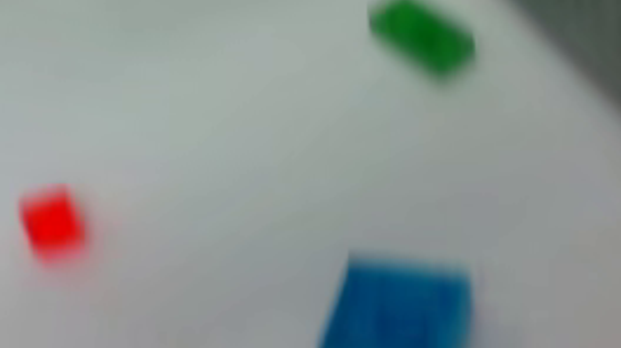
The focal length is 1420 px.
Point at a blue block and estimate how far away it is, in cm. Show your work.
Location: (401, 318)
Edge pixels: (333, 310), (466, 338)
Size in the image = √((466 - 333)² + (338 - 310)²) = 136 px
Actual size ≈ 3.3 cm
Distance from the camera = focal length · actual size / size in the image = 1420 · 3.3 / 136 = 34.5 cm
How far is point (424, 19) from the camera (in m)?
0.42
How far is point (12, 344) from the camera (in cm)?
39.0
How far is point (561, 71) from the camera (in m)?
0.41
